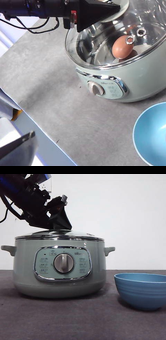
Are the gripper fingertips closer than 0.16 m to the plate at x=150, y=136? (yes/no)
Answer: No
